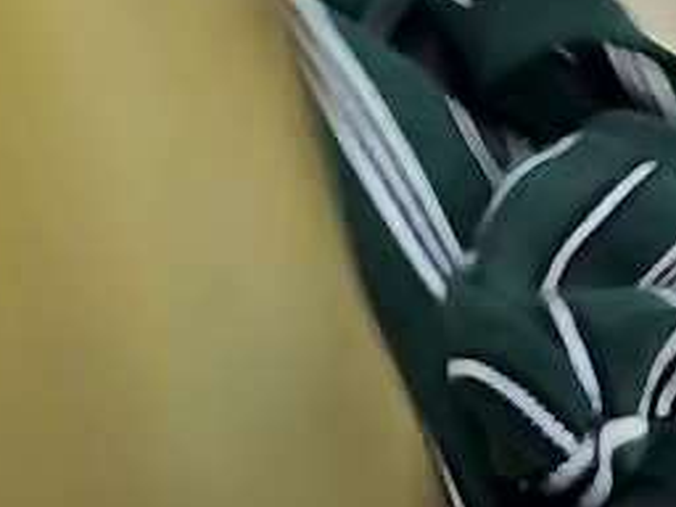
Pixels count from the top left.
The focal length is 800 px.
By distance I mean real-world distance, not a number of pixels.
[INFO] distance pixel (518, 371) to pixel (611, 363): 1.4 cm
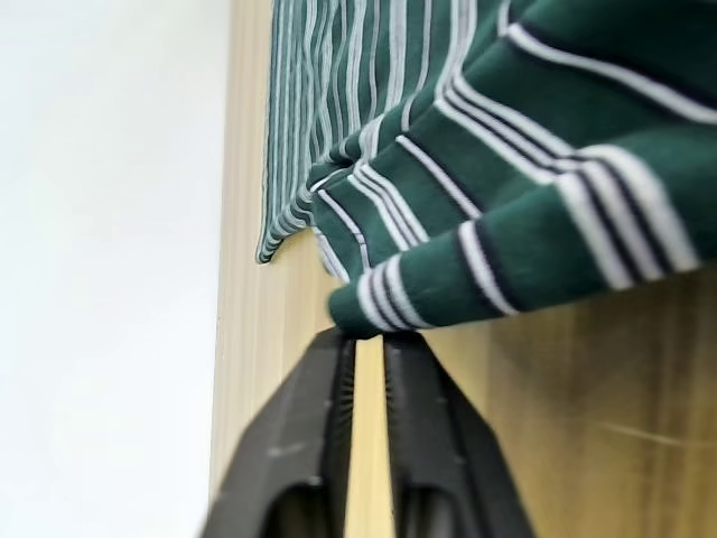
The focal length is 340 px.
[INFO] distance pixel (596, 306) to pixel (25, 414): 69.6 cm
